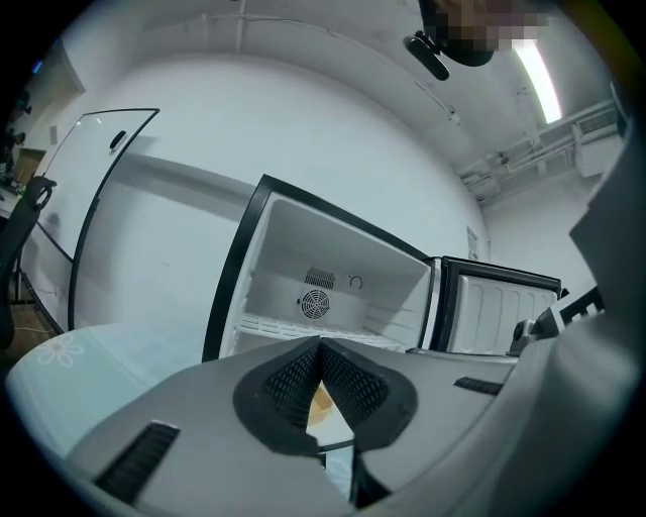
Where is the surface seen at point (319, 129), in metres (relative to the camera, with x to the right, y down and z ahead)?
(-0.030, -0.877, 0.855)

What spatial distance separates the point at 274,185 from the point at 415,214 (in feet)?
3.896

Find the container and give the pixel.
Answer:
(318, 403)

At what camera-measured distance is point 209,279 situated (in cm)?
64.8

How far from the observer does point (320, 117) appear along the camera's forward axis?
881mm

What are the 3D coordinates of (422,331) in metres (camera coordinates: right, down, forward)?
(0.221, 0.165, 0.288)

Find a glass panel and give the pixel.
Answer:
(91, 202)

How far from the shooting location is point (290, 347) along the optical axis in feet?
0.287

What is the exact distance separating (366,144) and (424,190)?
66.7cm

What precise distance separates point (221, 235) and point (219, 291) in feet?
2.275

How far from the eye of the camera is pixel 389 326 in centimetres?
36.3

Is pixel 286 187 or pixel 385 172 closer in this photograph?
pixel 286 187

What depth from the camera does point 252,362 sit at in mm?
66

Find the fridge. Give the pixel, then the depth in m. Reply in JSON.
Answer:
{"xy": [333, 273], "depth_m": 0.447}

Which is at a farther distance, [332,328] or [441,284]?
[332,328]

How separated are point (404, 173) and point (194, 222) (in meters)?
1.536

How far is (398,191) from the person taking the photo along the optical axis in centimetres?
102.6

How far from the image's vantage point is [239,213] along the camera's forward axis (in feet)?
2.439

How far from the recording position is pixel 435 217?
117.5cm

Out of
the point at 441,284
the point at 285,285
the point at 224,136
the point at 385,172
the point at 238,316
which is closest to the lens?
the point at 238,316
